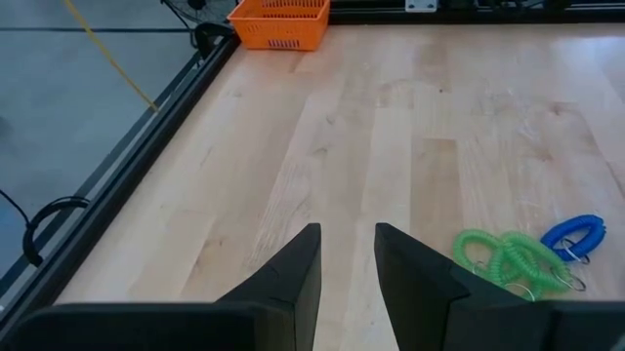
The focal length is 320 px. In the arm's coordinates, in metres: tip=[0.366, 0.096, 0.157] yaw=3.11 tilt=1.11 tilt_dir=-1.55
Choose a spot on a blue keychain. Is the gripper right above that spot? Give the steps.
Blue keychain: pixel (589, 222)
Where the gripper would land: below the image
Error right in the image: about 0.208 m
Error up in the image: about 0.095 m
Image right, in the arm's axes = (cos(yaw), sin(yaw)) = (cos(3.11), sin(3.11)) = (-1.000, 0.032)
Image up, in the arm's axes = (-sin(yaw), cos(yaw)) = (-0.032, -1.000)
Move = error right * image right + error up * image up = 0.208 * (-1.000, 0.032) + 0.095 * (-0.032, -1.000) = (-0.211, -0.088) m
New position = tip + move = (0.366, 0.096) + (-0.211, -0.088) = (0.155, 0.008) m
Distance to move = sqrt((-0.211)^2 + (-0.088)^2) = 0.229 m
Lined up (within 0.02 m)? 0.229 >= 0.02, so no
